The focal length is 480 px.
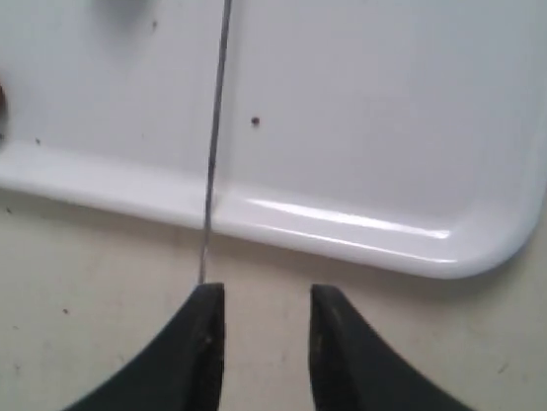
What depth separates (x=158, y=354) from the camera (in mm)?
83

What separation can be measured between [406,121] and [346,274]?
0.064m

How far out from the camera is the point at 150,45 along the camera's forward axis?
0.193 m

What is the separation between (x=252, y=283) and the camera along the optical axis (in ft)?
0.673

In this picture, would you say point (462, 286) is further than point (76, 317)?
No

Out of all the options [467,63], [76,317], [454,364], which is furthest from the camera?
[76,317]

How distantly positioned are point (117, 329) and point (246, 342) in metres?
0.061

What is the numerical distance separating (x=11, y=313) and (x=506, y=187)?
226 mm

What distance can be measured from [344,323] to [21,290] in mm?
192

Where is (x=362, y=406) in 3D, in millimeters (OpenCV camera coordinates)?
(13, 29, 71)

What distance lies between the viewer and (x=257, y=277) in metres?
0.204

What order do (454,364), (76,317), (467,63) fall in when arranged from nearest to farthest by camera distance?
1. (467,63)
2. (454,364)
3. (76,317)

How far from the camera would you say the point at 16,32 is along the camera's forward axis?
206 mm

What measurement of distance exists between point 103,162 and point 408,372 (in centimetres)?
16.5

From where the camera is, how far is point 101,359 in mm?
230

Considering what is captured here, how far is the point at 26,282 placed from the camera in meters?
0.232

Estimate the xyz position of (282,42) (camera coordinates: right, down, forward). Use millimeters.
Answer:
(4, -61, 182)

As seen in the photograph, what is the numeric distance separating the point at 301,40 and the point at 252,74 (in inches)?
0.89

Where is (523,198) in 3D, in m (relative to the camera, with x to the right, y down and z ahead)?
(0.087, -0.003, 0.171)

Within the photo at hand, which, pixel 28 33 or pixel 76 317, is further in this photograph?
pixel 76 317

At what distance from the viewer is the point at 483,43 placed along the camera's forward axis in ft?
0.549

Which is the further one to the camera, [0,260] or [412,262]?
[0,260]

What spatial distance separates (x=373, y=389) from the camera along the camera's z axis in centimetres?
7.5
